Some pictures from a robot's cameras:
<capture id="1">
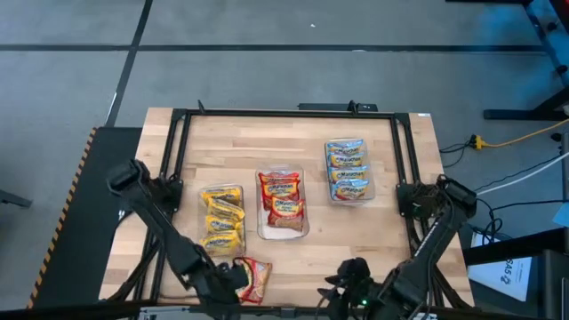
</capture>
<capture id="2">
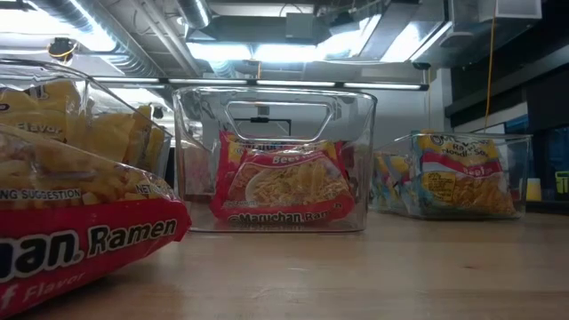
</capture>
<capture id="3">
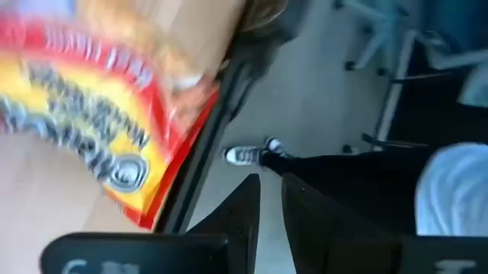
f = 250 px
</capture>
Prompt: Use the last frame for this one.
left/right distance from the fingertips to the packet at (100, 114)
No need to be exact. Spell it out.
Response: Left: nine centimetres.

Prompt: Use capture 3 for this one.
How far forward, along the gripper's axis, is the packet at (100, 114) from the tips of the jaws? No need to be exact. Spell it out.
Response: Three centimetres.

